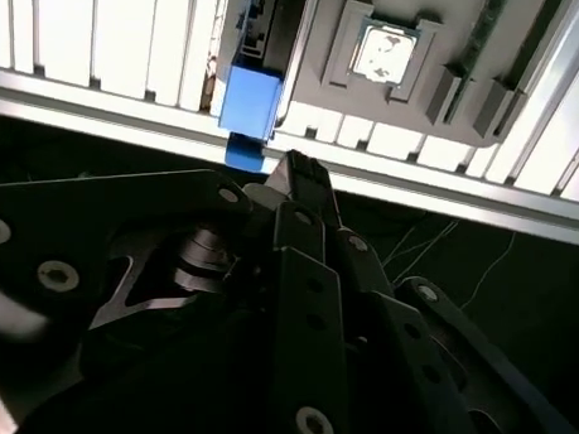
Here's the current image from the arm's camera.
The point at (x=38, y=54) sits 0.338m from the camera.
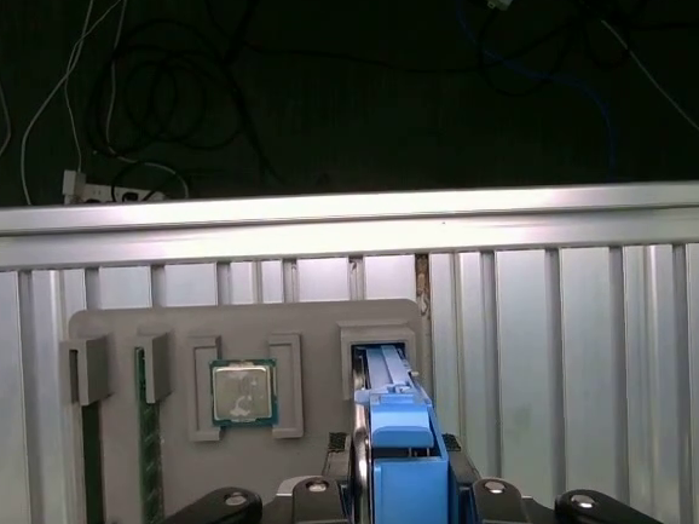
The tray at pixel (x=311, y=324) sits 0.280m from the camera.
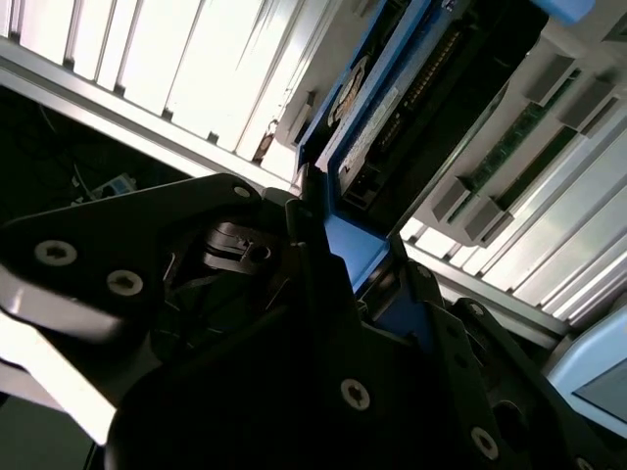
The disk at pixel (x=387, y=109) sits 0.125m from the camera.
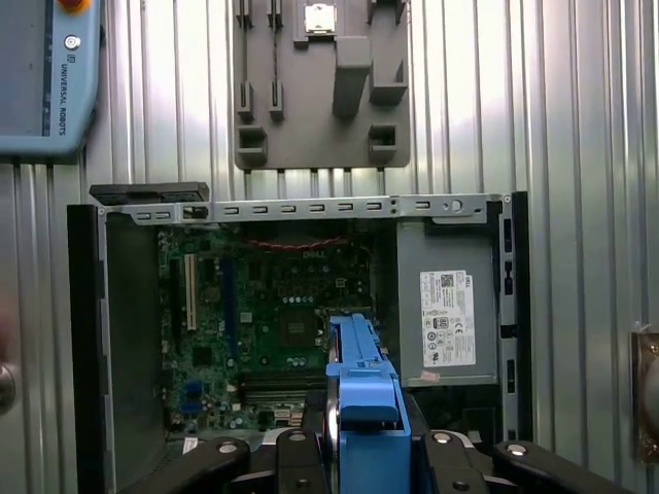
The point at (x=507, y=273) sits 0.319m from the camera.
